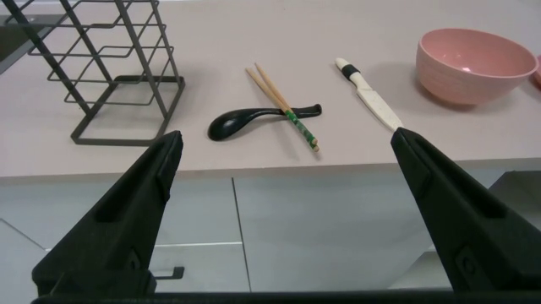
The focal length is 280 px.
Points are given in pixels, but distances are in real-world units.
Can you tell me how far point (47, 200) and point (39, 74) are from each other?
0.25m

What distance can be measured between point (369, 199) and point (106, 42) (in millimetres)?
591

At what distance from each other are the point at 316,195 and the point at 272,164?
0.10 meters

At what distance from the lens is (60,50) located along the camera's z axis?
54.6cm

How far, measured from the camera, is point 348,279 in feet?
2.28

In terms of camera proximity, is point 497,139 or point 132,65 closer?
point 497,139

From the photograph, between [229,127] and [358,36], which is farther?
[358,36]

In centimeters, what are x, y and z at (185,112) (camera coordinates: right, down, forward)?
(-12.2, -6.5, 40.9)

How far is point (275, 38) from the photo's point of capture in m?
0.58

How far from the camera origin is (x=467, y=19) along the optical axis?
2.200ft

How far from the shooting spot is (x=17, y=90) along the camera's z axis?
45.9 cm

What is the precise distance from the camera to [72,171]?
1.112 feet

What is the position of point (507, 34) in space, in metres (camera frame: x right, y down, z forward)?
(0.531, -0.274, 0.611)

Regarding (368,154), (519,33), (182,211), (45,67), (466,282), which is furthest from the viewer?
(519,33)

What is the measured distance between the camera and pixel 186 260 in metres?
0.56

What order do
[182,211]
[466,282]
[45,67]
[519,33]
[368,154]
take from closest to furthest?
1. [466,282]
2. [368,154]
3. [182,211]
4. [45,67]
5. [519,33]

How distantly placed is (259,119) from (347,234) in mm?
272

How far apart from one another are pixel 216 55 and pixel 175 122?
204 millimetres

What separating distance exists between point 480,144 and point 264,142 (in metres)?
0.28

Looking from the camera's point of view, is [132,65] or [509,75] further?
[132,65]

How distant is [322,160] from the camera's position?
1.126 feet

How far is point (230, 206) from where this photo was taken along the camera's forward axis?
16.43 inches

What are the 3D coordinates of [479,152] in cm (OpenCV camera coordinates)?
(27.1, -0.6, 35.4)
